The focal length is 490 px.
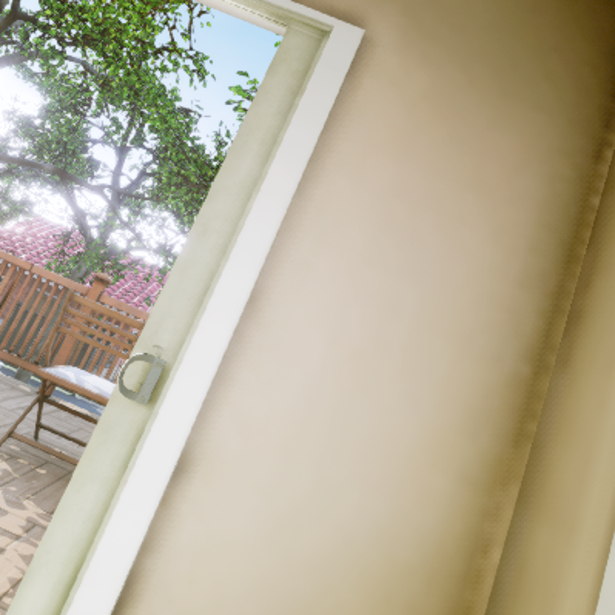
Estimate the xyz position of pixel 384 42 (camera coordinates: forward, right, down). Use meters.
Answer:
(1.55, 0.26, -0.89)

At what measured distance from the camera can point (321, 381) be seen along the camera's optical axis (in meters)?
1.45

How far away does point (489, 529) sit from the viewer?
145 centimetres

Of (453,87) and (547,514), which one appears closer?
(547,514)

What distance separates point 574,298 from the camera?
4.98ft

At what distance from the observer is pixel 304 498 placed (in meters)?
1.42

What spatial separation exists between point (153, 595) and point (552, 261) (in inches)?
57.3

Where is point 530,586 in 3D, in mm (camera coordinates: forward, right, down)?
(1291, 528, 647)

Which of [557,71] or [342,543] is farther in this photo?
[557,71]

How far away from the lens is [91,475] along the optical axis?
138 centimetres

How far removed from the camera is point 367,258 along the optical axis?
58.6 inches

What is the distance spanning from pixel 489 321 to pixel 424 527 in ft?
1.96

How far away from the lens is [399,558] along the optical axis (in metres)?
1.43

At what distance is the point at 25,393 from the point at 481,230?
12.8ft

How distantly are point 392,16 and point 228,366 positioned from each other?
127cm

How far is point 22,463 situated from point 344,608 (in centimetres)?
215

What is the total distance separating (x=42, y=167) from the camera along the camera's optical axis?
11964mm

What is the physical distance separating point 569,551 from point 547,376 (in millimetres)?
468

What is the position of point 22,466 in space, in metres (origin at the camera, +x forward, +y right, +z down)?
(2.76, -1.53, 0.83)

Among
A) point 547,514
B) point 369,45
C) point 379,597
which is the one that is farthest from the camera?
point 369,45

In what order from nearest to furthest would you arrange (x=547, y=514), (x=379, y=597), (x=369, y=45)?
(x=547, y=514) → (x=379, y=597) → (x=369, y=45)

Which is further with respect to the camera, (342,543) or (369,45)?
(369,45)

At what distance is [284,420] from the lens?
4.71 ft
